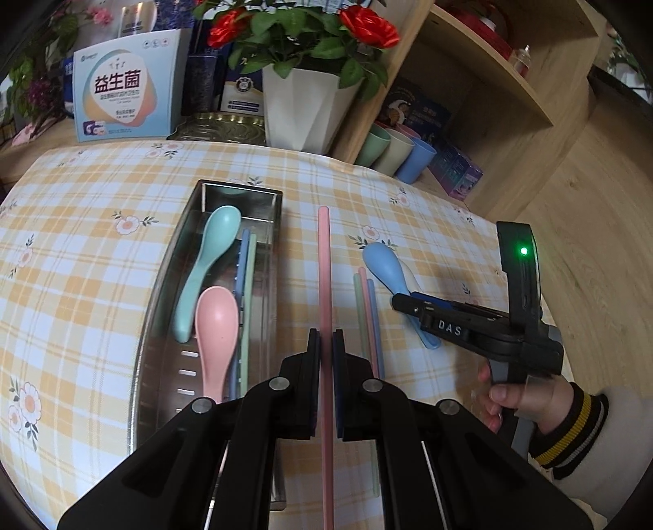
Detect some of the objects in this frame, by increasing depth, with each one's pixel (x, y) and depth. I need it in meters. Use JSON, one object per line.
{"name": "metal tray", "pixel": [167, 374], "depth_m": 0.154}
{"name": "pink spoon", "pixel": [216, 321], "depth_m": 0.182}
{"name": "blue chopstick", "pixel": [238, 292], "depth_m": 0.215}
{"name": "teal spoon", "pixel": [221, 228], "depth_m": 0.237}
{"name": "green chopstick", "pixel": [250, 260], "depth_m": 0.239}
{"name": "blue spoon", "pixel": [381, 261], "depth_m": 0.283}
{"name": "white flower pot", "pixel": [304, 111], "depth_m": 0.337}
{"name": "green cup", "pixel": [378, 139], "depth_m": 0.404}
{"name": "beige cup", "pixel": [400, 146], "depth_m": 0.448}
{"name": "metal tray", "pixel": [220, 126], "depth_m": 0.460}
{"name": "blue cup", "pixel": [422, 153], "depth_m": 0.482}

